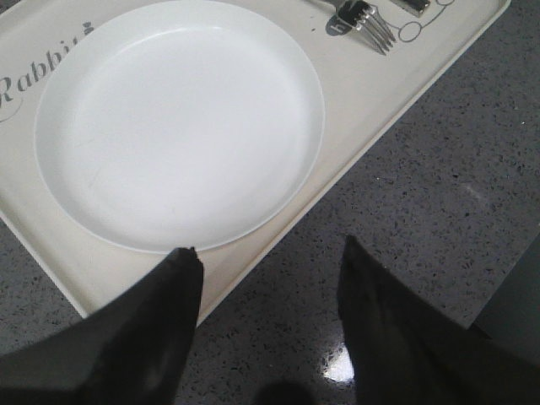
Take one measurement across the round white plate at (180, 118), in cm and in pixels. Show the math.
Real span ~ 18.1 cm
Edges: (35, 126), (322, 126)
Apparent span = 322 - 35 = 287 px
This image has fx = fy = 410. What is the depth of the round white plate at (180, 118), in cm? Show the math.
Depth = focal length * real span / apparent span = 410 * 18.1 / 287 = 25.9 cm
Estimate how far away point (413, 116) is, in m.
0.28
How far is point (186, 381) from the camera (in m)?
0.23
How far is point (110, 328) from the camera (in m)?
0.08
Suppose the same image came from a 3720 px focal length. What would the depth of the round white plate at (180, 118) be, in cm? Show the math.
Depth = focal length * real span / apparent span = 3720 * 18.1 / 287 = 234.6 cm
